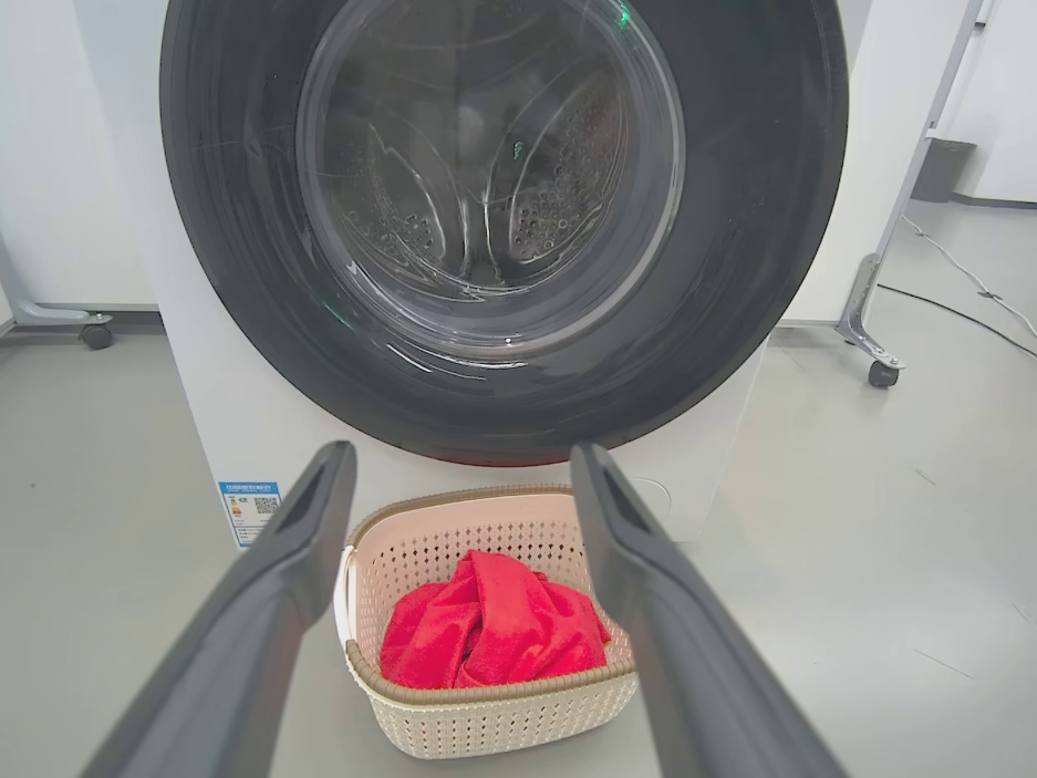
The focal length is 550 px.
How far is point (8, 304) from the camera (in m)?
0.999
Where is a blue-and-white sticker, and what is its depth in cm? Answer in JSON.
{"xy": [248, 497], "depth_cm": 58.7}
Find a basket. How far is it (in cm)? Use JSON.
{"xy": [445, 724], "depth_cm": 37.3}
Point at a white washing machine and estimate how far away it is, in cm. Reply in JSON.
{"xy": [479, 182], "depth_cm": 47.4}
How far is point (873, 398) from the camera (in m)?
1.015
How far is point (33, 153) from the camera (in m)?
0.889
